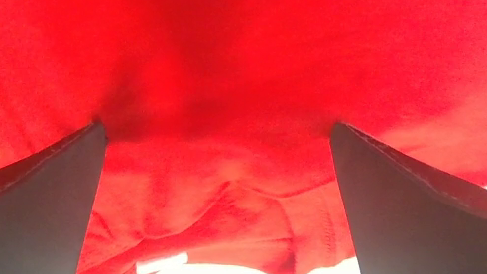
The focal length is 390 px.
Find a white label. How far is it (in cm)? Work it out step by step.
Pixel: (162, 263)
Endpoints: (136, 270), (187, 258)
Apparent size = sqrt((187 - 136)^2 + (270 - 258)^2) = 52 px
True size ≈ 2.6 cm
Depth = focal length * true size / apparent size = 390 * 2.6 / 52 = 19.5 cm
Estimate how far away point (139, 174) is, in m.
0.150
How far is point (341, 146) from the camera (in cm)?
13.3
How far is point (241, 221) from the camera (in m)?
0.175
